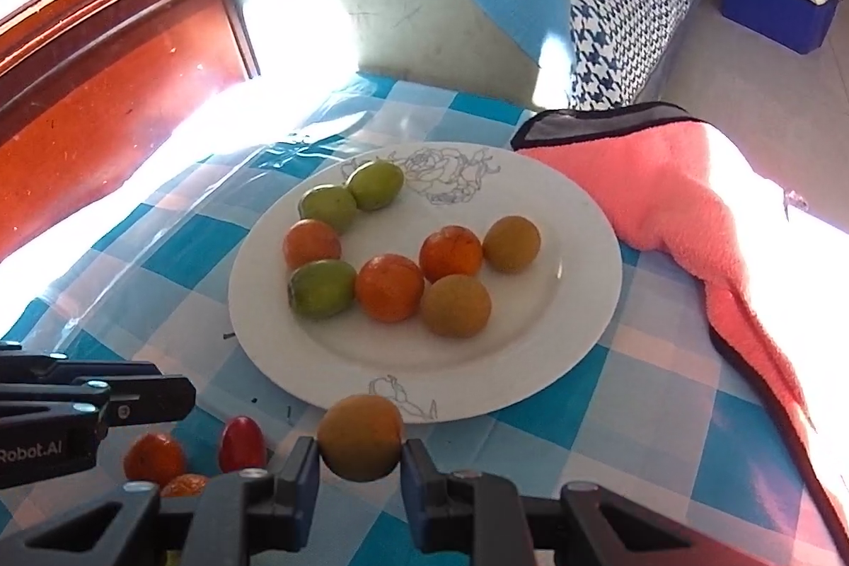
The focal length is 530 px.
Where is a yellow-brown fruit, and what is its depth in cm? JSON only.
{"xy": [361, 430], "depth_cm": 13.9}
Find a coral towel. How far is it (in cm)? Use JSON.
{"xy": [672, 184], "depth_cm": 25.4}
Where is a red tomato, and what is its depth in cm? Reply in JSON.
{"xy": [243, 443], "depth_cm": 21.6}
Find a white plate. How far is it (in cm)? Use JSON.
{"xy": [554, 308], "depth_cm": 23.4}
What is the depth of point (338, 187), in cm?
29.4
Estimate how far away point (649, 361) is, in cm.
21.7
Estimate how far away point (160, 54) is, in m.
0.41
